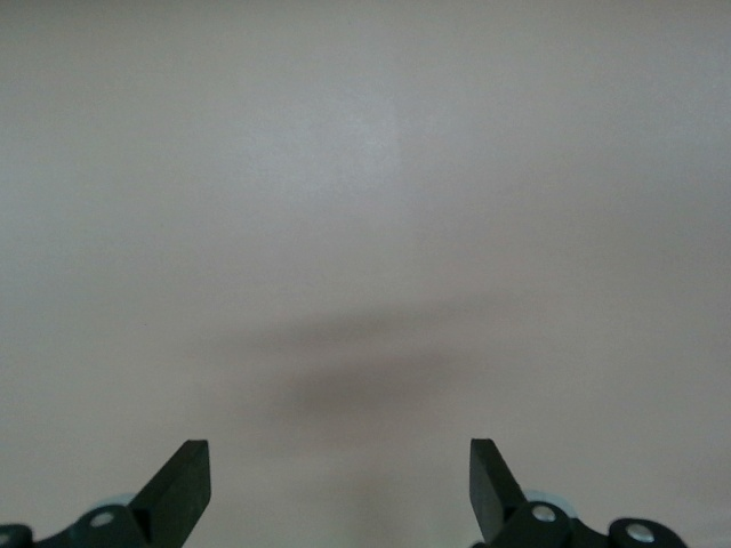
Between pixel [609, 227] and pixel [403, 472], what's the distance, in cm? Pixel [403, 472] lies at a distance from pixel [609, 227] of about 43.7 cm.
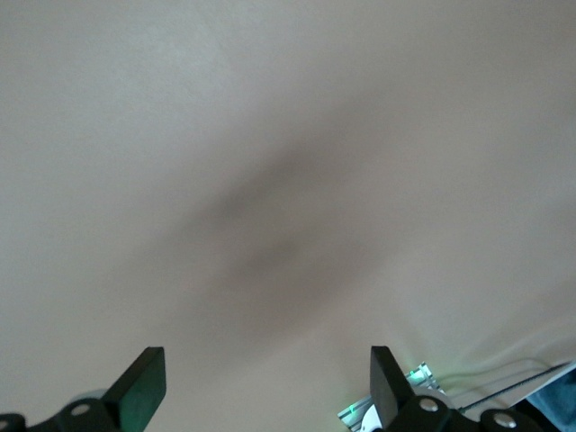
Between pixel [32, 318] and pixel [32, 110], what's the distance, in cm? Pixel [32, 110] lies at a distance from pixel [32, 318] of about 28.3 cm.
